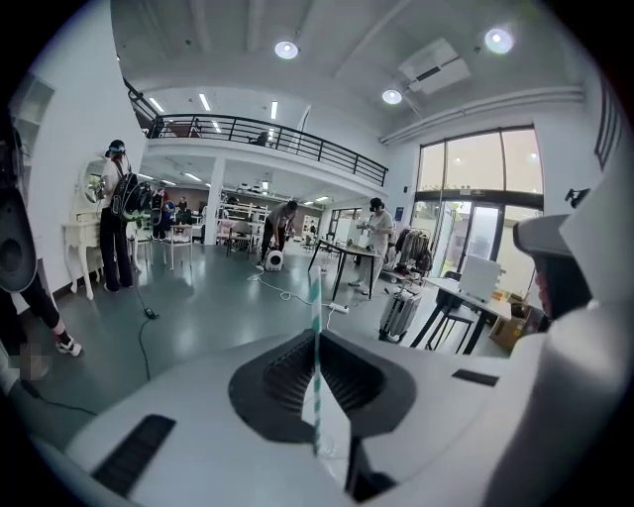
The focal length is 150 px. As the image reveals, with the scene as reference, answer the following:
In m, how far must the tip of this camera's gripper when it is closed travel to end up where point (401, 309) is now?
1.451

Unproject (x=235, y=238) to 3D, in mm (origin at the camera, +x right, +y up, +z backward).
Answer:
(-1937, 423, -3318)

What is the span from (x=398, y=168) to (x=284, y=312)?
580.9cm

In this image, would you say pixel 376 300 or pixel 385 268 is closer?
pixel 376 300

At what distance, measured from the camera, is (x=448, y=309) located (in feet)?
4.011

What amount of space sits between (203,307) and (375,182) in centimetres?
610.4

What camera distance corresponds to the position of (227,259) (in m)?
2.945

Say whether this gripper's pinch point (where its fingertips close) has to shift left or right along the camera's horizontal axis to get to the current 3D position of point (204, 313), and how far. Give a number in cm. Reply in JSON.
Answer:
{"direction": "left", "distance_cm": 111.2}

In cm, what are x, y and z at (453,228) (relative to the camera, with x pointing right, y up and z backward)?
(382.8, 77.0, -327.4)

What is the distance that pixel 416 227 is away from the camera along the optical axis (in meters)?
4.199

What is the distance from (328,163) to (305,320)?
4755 mm

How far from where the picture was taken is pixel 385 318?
134.4 cm

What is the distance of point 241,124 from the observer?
328.5cm

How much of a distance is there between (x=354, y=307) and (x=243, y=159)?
175.87 inches

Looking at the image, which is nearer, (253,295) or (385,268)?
(253,295)

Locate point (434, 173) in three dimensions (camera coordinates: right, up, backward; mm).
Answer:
(3632, 2525, -3537)

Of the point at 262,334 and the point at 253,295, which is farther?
the point at 253,295

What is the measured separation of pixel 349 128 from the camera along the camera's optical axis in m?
4.460

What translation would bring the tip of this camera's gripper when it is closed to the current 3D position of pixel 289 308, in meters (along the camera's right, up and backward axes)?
(-0.319, -0.572, -1.588)

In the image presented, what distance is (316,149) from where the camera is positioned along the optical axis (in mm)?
4219

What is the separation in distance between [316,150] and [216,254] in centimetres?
419.4

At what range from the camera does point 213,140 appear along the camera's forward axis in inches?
117.22

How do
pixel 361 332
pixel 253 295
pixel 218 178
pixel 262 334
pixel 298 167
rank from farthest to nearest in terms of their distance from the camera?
pixel 298 167 → pixel 218 178 → pixel 253 295 → pixel 361 332 → pixel 262 334

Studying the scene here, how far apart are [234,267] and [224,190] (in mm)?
2614

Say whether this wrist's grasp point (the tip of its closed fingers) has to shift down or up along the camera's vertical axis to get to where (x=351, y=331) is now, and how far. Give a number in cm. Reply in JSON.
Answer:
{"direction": "down", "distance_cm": 74.9}

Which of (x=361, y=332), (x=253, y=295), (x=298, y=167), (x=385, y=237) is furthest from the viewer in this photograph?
(x=298, y=167)

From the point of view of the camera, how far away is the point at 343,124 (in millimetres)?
4386
